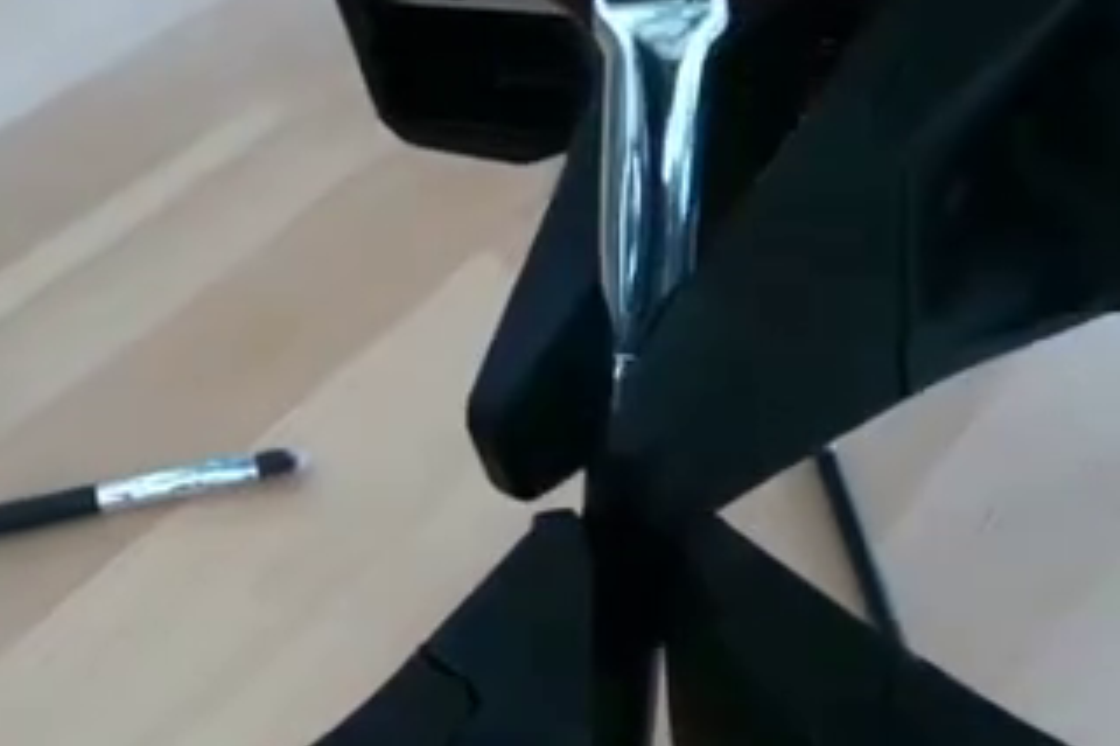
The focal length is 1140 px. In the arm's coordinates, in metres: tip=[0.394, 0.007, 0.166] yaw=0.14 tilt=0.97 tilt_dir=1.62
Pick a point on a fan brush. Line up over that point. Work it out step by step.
Fan brush: pixel (631, 250)
Spot straight below the gripper: (589, 562)
Error right in the image ≈ -0.001 m
Error up in the image ≈ 0.015 m
Image right, in the arm's axes = (cos(yaw), sin(yaw)) = (cos(0.14), sin(0.14)) = (0.990, 0.140)
Image up, in the arm's axes = (-sin(yaw), cos(yaw)) = (-0.140, 0.990)
Move = error right × image right + error up × image up = -0.001 × (0.990, 0.140) + 0.015 × (-0.140, 0.990) = (-0.003, 0.015) m
Goal = tip + move = (0.394, 0.007) + (-0.003, 0.015) = (0.391, 0.022) m
Length of the move = √((-0.003)² + 0.015²) = 0.015 m
Lined up to begin with (within 0.02 m)? 0.015 < 0.02, so yes
